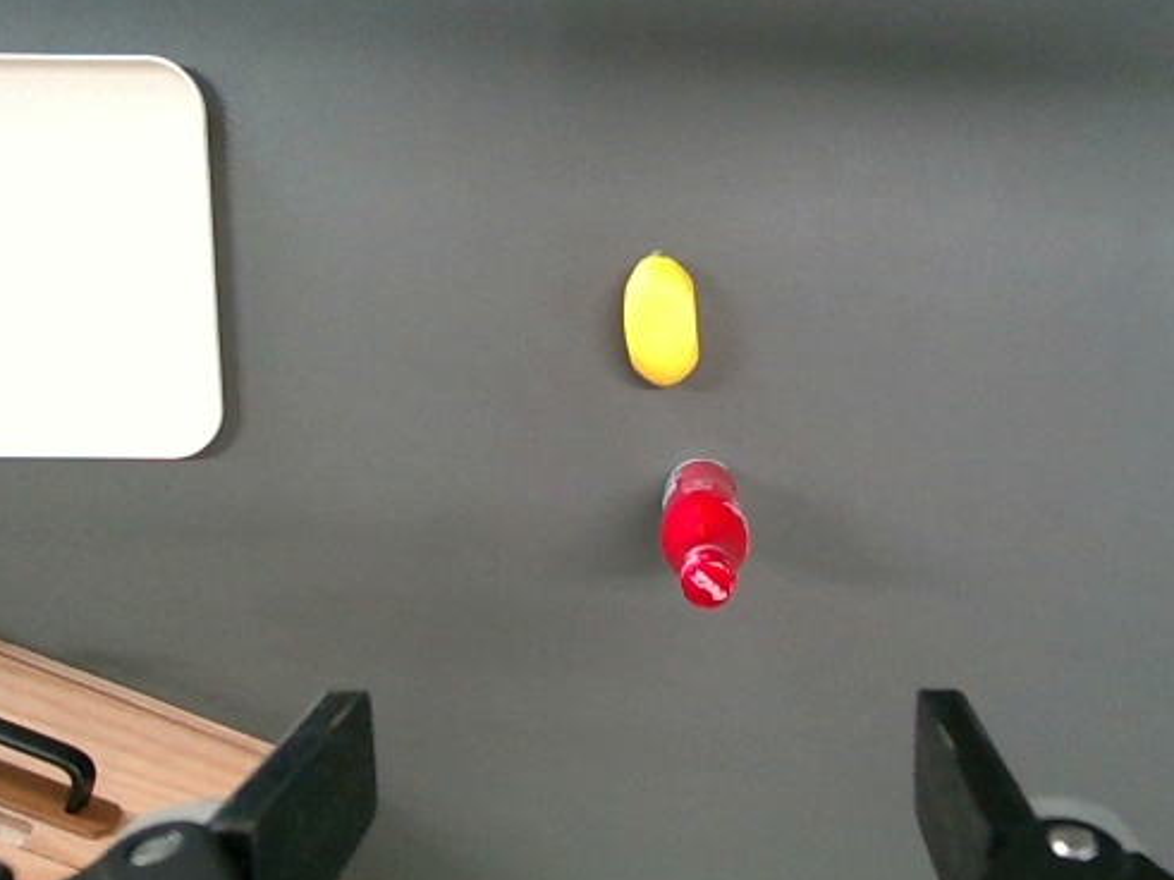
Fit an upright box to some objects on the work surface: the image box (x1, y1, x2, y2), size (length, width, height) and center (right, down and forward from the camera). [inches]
red bottle: [660, 459, 748, 610]; [1.7, 1.7, 7.1]; [2.7, 1.8, 21.7] in
yellow lemon: [624, 253, 701, 387]; [3.3, 1.8, 2.0]; [1.9, -3.1, 23.6] in

